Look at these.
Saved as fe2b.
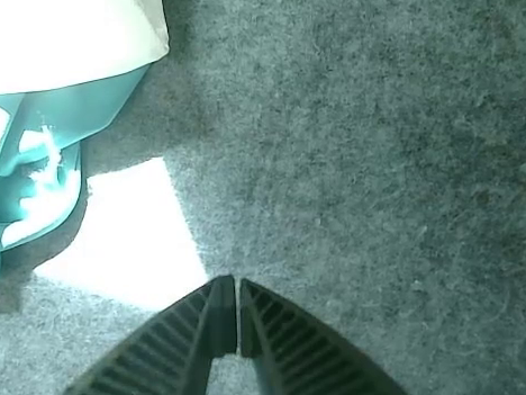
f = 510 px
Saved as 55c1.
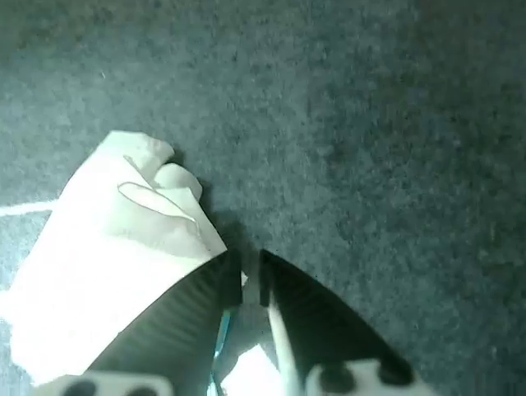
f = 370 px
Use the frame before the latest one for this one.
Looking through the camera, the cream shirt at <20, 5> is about 7.9 inches away.
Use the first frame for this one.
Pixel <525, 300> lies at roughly 10.3 inches from the camera.
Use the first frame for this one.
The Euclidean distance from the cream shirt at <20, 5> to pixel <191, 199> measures 4.6 inches.
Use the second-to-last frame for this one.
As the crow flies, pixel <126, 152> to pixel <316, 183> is 4.0 inches.
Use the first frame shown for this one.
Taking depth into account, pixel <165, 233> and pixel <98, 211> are 1.5 inches apart.
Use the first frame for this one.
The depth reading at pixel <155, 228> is 10.7 inches.
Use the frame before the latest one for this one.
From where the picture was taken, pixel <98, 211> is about 10.7 inches away.
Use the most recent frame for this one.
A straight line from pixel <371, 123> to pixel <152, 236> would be 6.5 inches long.
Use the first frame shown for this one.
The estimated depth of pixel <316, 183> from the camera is 10.5 inches.
